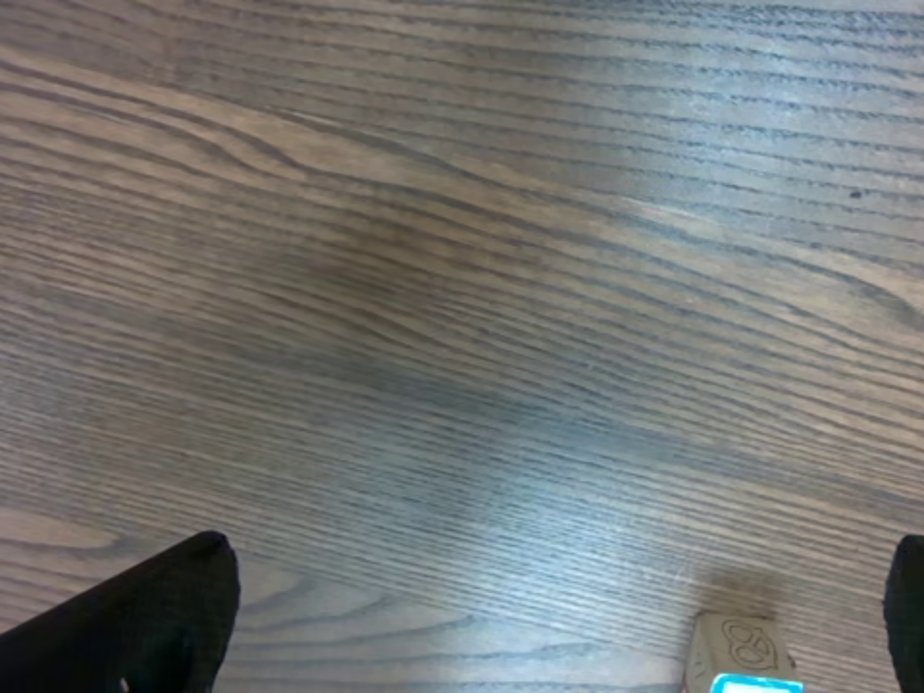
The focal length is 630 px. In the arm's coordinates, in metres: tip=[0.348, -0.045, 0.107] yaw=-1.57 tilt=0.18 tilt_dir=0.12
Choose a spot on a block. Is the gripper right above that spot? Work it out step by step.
Block: pixel (740, 663)
Going straight down, the gripper lands at: (559, 354)
Gap right in the image ≈ 0.065 m
Gap up in the image ≈ -0.106 m
Image right, in the arm's axes = (cos(yaw), sin(yaw)) = (cos(-1.57), sin(-1.57)) = (0.001, -1.000)
Image up, in the arm's axes = (-sin(yaw), cos(yaw)) = (1.000, 0.001)
Move = gap right * image right + gap up * image up = 0.065 * (0.001, -1.000) + (-0.106) * (1.000, 0.001) = (-0.106, -0.065) m
Goal = tip + move = (0.348, -0.045) + (-0.106, -0.065) = (0.242, -0.110) m
Distance to move = sqrt((-0.106)^2 + (-0.065)^2) = 0.124 m
Lined up (within 0.02 m)? 0.124 >= 0.02, so no
